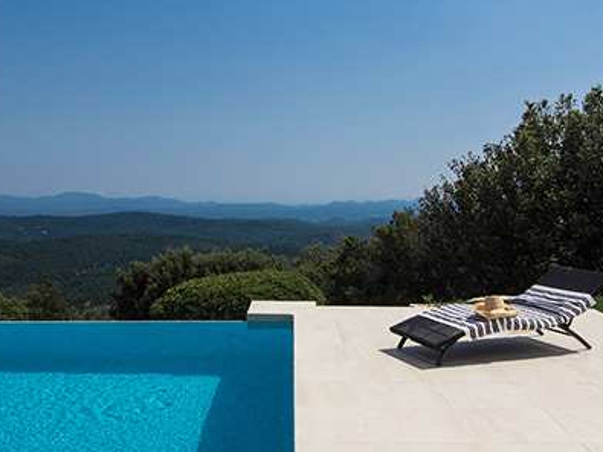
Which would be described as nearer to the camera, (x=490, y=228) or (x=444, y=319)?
(x=444, y=319)

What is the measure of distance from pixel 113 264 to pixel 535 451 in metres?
57.1

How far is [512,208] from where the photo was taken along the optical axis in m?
14.5

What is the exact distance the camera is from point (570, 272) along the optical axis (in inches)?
267

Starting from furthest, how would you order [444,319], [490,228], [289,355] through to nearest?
[490,228] → [289,355] → [444,319]

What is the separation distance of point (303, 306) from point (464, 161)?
995cm

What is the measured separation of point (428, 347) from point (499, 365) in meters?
0.67

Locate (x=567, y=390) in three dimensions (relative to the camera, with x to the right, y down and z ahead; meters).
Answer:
(2.13, 1.34, 4.59)

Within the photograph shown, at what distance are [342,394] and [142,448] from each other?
193 cm

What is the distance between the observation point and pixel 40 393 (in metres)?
6.17

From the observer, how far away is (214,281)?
9.53 meters

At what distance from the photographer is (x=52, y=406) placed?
579 cm

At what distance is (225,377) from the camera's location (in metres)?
6.57

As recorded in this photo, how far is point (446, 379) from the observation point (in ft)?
15.9

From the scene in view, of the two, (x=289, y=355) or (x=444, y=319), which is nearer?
(x=444, y=319)

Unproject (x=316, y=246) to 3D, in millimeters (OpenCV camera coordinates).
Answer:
(903, 1505, 37536)

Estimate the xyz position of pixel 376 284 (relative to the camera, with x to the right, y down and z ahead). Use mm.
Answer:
(2276, 1893, 17591)

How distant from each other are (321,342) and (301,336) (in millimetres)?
308

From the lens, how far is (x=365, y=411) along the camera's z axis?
4.03m

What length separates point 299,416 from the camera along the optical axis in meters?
3.93

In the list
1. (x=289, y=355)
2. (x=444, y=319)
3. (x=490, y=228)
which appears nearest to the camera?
(x=444, y=319)

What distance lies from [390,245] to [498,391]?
12.9 m

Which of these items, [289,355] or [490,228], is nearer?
[289,355]
